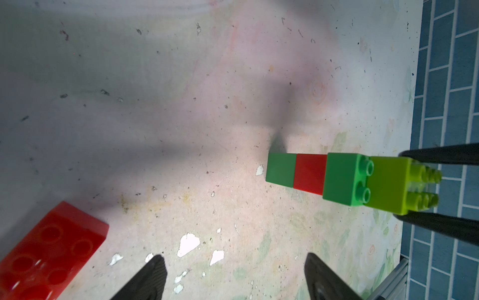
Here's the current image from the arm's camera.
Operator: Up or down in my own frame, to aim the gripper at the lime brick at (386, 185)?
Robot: up
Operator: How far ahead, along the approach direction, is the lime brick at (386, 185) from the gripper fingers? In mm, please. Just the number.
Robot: 28
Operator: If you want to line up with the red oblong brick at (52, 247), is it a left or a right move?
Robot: left
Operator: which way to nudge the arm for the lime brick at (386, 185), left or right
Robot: right
